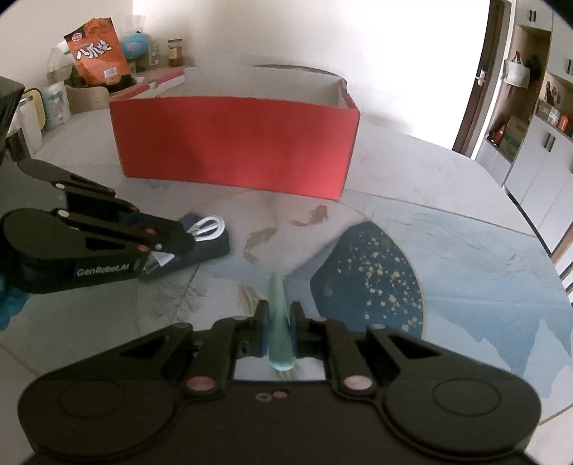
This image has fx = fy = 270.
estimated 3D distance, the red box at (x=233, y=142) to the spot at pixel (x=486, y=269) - 319 mm
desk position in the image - (x=447, y=200)
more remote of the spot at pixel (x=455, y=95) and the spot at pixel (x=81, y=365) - the spot at pixel (x=455, y=95)
